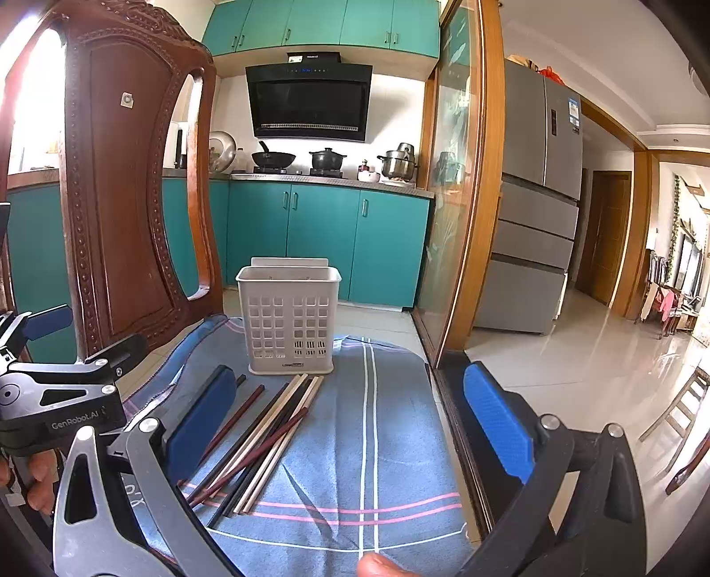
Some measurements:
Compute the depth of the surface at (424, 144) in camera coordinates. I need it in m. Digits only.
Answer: 1.77
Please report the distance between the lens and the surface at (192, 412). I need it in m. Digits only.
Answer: 0.07
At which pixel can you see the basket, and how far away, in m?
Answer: (289, 324), 0.37m
